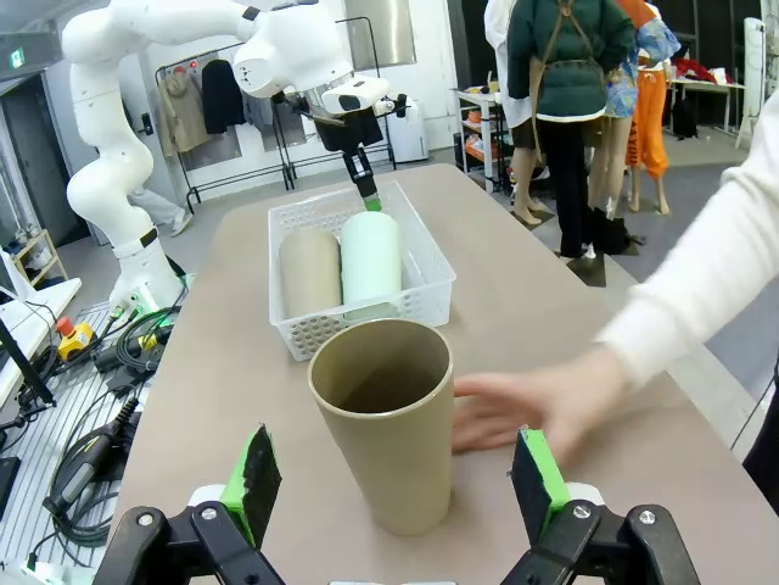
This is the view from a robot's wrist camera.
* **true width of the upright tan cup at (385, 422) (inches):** 3
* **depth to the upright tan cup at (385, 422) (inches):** 9
